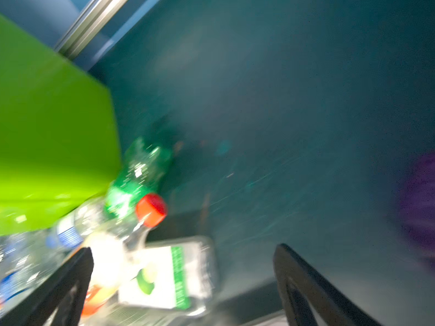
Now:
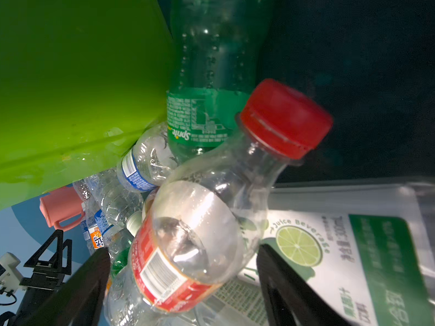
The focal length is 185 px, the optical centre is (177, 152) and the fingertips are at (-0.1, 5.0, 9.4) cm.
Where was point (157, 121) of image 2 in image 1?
[97, 195]
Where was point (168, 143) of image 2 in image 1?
[102, 210]
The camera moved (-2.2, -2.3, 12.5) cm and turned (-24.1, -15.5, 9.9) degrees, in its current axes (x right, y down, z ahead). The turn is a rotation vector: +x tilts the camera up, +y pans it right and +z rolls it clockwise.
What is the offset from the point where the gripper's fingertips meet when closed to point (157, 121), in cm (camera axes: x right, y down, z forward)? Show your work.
In image 1: (97, 195)
Lens distortion: small
With the camera's turn undone = (97, 195) rotated by (24.1, 15.5, -9.9) degrees = (154, 124)
Disparity in x = 154 - 157 = -3 px, too small to triangulate
Depth ≈ 17.8 cm
Right of the camera ≈ -1.9 cm
Down from the camera ≈ -2.7 cm
From the fingertips = (right, down, depth) - fingertips = (-1.9, -2.7, 17.8) - (-0.1, 5.0, 9.4) = (-1.8, -7.7, 8.4) cm
Would the fingertips close on that exact spot? no
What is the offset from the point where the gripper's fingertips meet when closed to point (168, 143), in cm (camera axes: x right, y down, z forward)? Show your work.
In image 1: (102, 210)
Lens distortion: small
With the camera's turn undone = (102, 210) rotated by (24.1, 15.5, -9.9) degrees = (162, 136)
Disparity in y = 136 - 143 = -7 px, too small to triangulate
Depth ≈ 15.2 cm
Right of the camera = (x - centre x) · depth / focal length = (168 - 177) · 15.2 / 185 = -0.7 cm
Down from the camera = (y - centre y) · depth / focal length = (143 - 152) · 15.2 / 185 = -0.7 cm
From the fingertips = (right, down, depth) - fingertips = (-0.7, -0.7, 15.2) - (-0.1, 5.0, 9.4) = (-0.6, -5.7, 5.8) cm
Would the fingertips close on that exact spot? no
